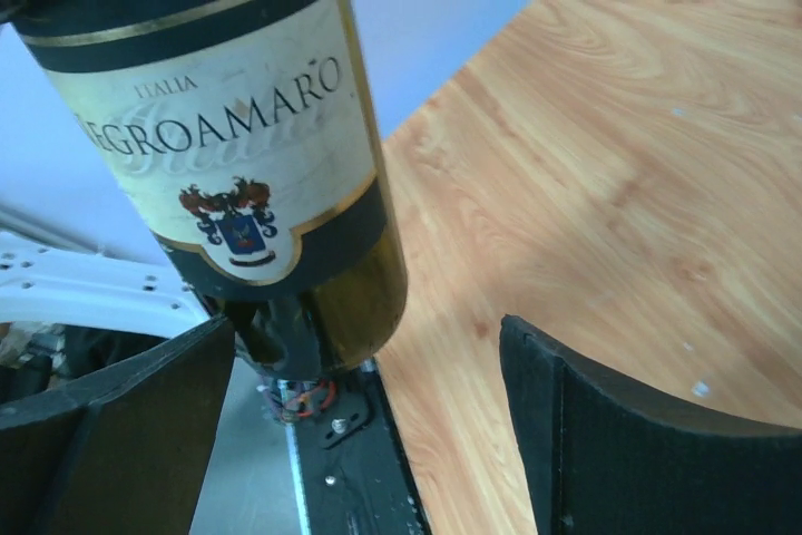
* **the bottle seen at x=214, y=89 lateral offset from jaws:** 1.1 inches to the left
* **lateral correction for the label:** Left
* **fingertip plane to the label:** 0.2 inches
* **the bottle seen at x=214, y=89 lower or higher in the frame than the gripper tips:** Higher
